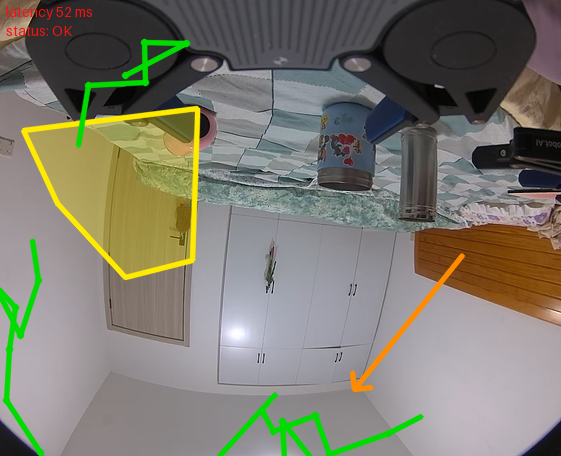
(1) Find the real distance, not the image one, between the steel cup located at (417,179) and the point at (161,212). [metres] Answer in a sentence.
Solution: The vector from the steel cup located at (417,179) to the point at (161,212) has a length of 2.25 meters.
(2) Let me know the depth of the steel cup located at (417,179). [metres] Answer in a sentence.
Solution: As far as I can tell, the steel cup located at (417,179) is 0.35 meters from the camera.
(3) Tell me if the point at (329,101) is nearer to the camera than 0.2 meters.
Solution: no
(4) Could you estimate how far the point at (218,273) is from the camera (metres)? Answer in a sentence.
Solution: The estimated depth of the point at (218,273) from the camera is 2.31 meters.
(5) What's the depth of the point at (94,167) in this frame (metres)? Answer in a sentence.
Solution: The distance from the camera to the point at (94,167) is 1.86 meters.
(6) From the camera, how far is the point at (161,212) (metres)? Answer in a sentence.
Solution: The z-distance from the camera to the point at (161,212) is 2.21 meters.
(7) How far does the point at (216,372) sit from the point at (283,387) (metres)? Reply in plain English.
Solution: Straight-line distance, the point at (283,387) to the point at (216,372): 0.78 meters.
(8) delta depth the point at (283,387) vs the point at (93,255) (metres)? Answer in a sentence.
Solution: Taking the point at (93,255) as the reference, the point at (283,387) is farther away by 0.47 meters.
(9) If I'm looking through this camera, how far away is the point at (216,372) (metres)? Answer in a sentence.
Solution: In camera coordinates, the point at (216,372) has a depth of 2.30 meters.
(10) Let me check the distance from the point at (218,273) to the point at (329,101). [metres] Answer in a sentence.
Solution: The vector from the point at (218,273) to the point at (329,101) has a length of 2.22 meters.
